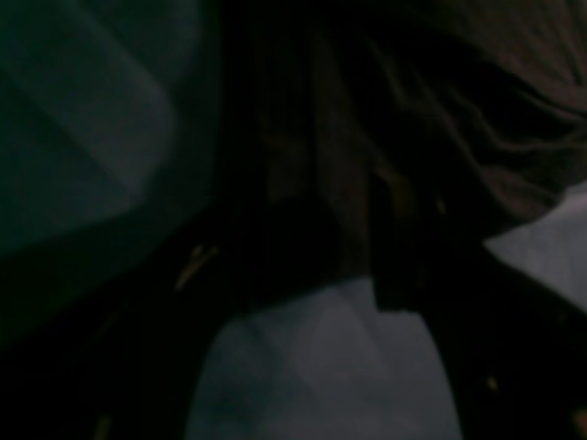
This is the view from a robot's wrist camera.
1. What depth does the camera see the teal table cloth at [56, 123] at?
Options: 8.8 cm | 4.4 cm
8.8 cm
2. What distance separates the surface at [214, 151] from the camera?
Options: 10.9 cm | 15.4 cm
10.9 cm
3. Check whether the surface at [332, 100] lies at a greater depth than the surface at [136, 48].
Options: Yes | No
Yes
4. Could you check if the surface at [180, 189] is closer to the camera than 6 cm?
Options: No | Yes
No
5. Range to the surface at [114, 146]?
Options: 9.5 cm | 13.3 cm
9.5 cm
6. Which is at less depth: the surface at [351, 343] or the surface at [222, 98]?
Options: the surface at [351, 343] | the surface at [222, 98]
the surface at [222, 98]
